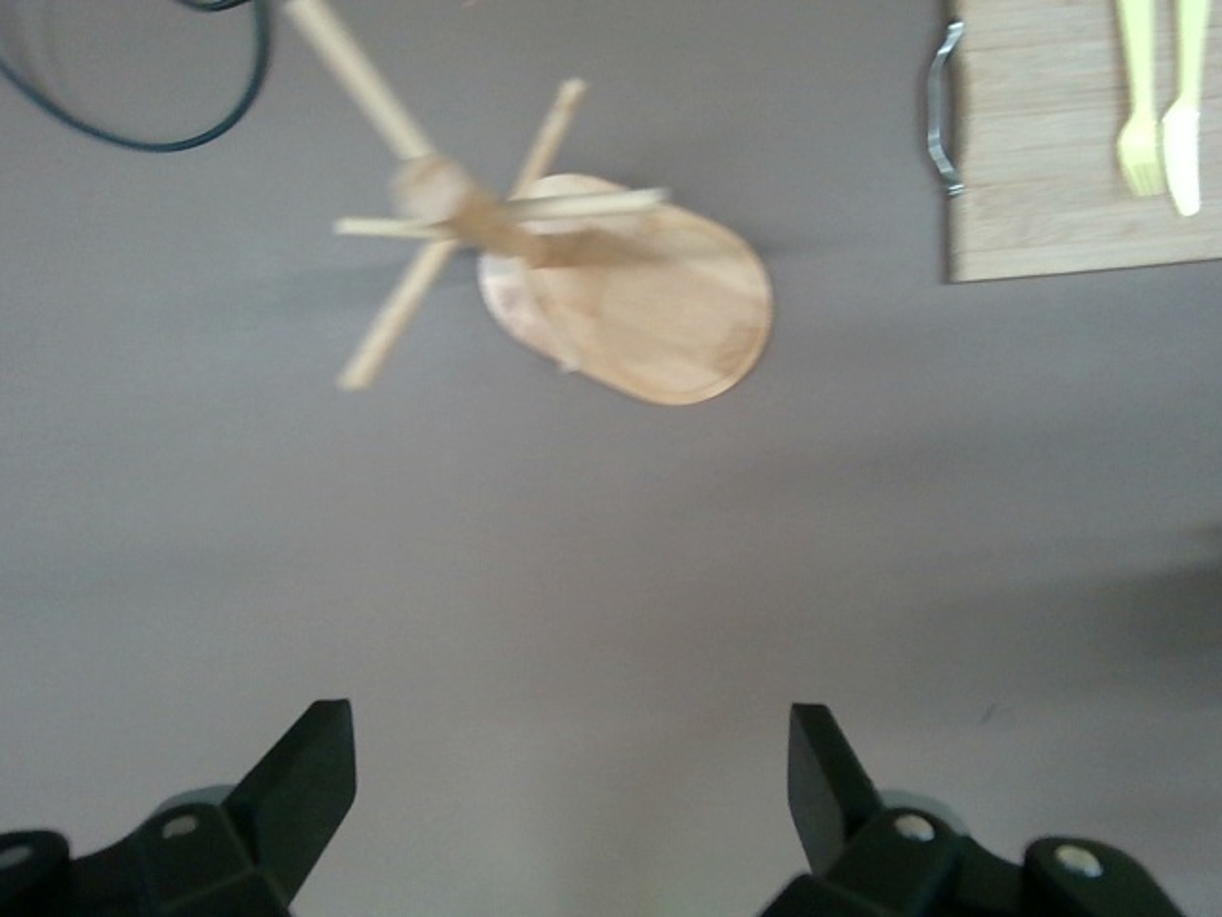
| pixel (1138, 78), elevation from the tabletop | 0.02 meters. |
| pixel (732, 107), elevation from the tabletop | 0.00 meters. |
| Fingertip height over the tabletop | 0.42 meters. |
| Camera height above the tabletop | 0.57 meters. |
